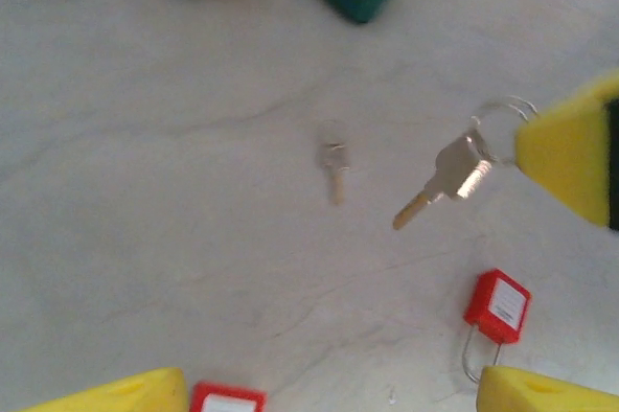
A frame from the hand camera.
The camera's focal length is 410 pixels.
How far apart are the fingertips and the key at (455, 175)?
0.095 metres
